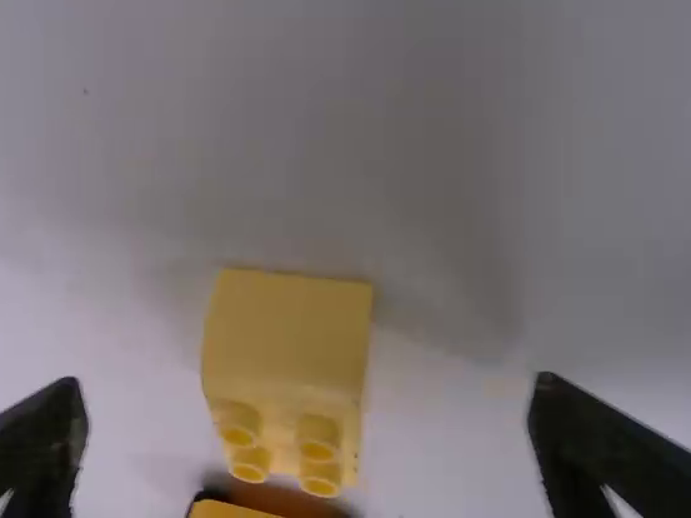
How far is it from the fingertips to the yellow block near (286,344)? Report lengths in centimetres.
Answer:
1.4 cm
